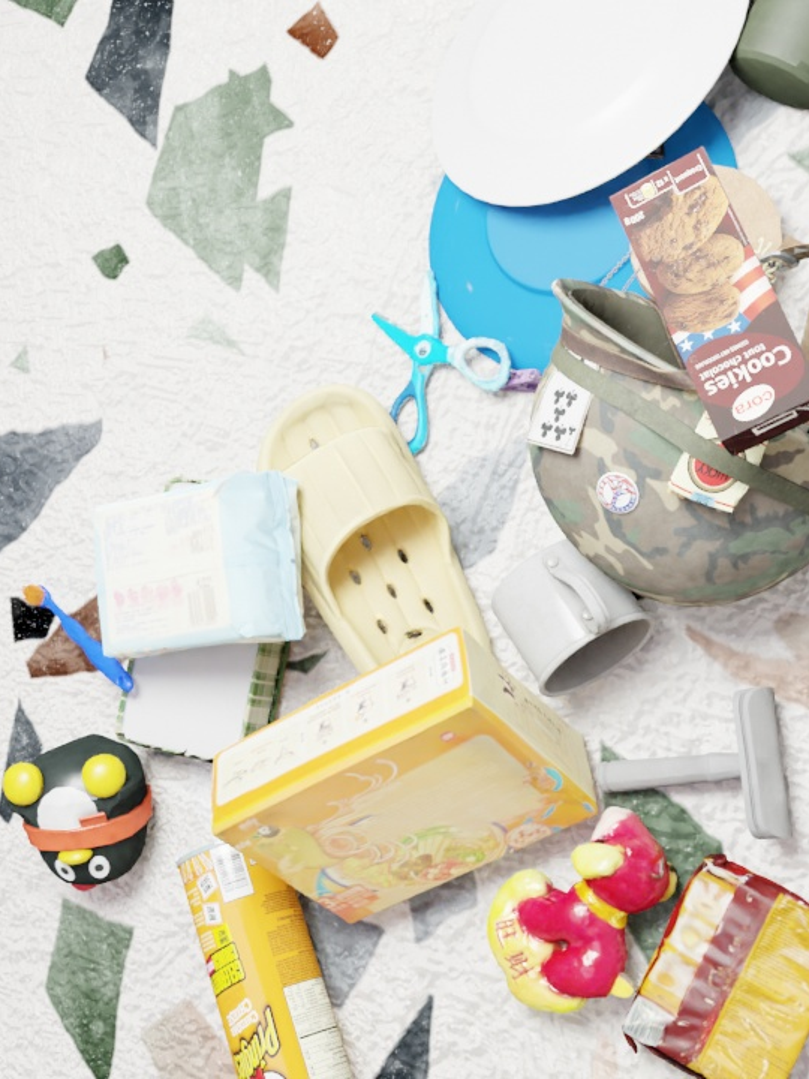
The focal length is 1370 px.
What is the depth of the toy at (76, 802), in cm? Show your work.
Endpoints: (0, 809), (154, 809)
Real size ≈ 11.4 cm
Apparent size = 154 − 0 = 154 px
Distance = focal length × real size ÷ apparent size = 1370 × 11.4 ÷ 154 = 101.4 cm
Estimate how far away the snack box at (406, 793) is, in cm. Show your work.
Endpoints: (223, 842), (542, 699)
Real size ≈ 22.0 cm
Apparent size = √((542 − 223)² + (842 − 699)²) = 350 px
Distance = focal length × real size ÷ apparent size = 1370 × 22.0 ÷ 350 = 86.1 cm
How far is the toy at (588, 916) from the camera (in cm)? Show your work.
Endpoints: (506, 982), (671, 867)
Real size ≈ 12.3 cm
Apparent size = √((671 − 506)² + (982 − 867)²) = 201 px
Distance = focal length × real size ÷ apparent size = 1370 × 12.3 ÷ 201 = 83.8 cm
